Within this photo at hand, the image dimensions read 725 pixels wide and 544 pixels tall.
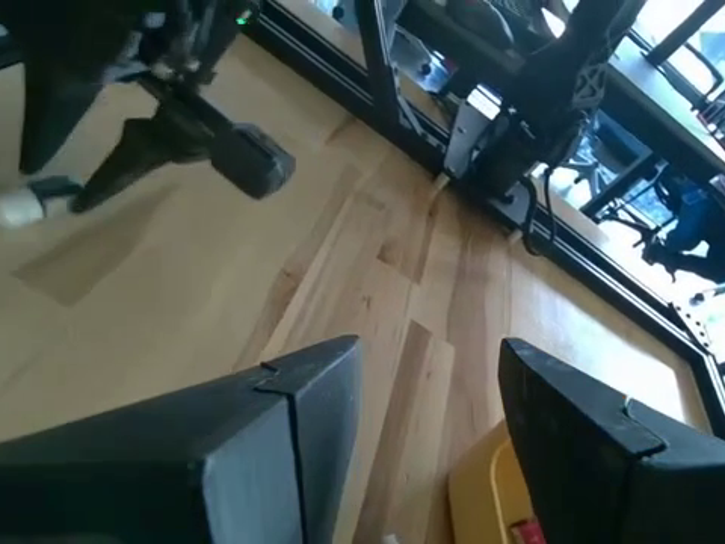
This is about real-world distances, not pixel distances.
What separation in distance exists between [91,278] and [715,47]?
392.4 cm

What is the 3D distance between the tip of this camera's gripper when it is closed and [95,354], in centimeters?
19.8

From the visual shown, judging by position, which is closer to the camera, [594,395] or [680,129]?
[594,395]

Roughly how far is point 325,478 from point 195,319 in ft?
0.735

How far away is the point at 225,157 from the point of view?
0.760ft

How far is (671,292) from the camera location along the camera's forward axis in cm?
68.3

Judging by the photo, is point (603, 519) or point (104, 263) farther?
point (104, 263)

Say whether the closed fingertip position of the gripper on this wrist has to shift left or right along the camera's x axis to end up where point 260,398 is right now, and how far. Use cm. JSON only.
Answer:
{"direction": "left", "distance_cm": 3.0}

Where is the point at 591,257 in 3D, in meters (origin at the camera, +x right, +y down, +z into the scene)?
(0.291, -0.018, 0.606)

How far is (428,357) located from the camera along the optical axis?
36.4 centimetres

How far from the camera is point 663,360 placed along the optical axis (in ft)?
1.911

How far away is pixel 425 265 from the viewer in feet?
1.412

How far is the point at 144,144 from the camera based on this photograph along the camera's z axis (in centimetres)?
23.9

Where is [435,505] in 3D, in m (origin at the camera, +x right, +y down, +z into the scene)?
(0.044, 0.141, 0.291)

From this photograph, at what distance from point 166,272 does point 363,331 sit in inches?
5.25

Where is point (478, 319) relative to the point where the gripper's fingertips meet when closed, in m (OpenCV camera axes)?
(0.086, 0.023, 0.318)

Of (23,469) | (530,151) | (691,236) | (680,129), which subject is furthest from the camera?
(691,236)

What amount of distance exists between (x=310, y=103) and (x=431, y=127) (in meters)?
0.148

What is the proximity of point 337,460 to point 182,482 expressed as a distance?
0.051 metres

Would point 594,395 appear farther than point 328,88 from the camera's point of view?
No

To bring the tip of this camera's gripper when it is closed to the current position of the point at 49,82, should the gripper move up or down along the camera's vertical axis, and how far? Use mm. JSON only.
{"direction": "up", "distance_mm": 110}

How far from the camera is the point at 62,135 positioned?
0.885ft

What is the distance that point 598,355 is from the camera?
502 mm

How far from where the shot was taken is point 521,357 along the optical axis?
9.0cm

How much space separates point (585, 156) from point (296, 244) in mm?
3192

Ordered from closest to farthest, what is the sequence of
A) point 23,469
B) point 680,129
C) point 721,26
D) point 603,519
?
point 23,469 < point 603,519 < point 680,129 < point 721,26

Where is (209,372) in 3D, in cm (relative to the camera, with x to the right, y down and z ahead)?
(-8.2, 5.4, 26.7)
